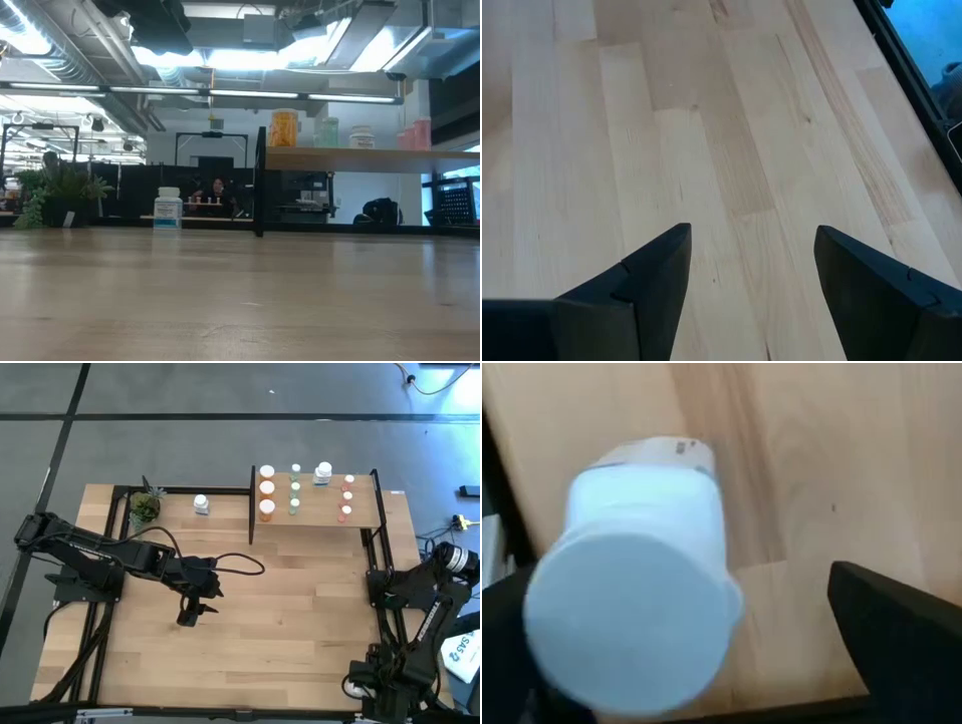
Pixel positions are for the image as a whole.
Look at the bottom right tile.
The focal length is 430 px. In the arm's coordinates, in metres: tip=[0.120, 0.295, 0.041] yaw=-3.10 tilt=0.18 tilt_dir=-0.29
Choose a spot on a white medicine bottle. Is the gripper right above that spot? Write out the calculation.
White medicine bottle: pixel (635, 584)
Spot straight below the gripper: (703, 578)
Offset right in the picture ≈ -0.009 m
Offset up in the picture ≈ 0.014 m
Picture right, in the arm's axes = (cos(yaw), sin(yaw)) = (cos(-3.10), sin(-3.10)) = (-0.999, -0.042)
Picture up, in the arm's axes = (-sin(yaw), cos(yaw)) = (0.042, -0.999)
Move = offset right · picture right + offset up · picture up = -0.009 · (-0.999, -0.042) + 0.014 · (0.042, -0.999) = (0.010, -0.014) m
Target = tip + move = (0.120, 0.295) + (0.010, -0.014) = (0.130, 0.281) m
Length of the move = √(0.010² + (-0.014)²) = 0.017 m
Lined up (within 0.02 m)? 0.017 < 0.02, so yes
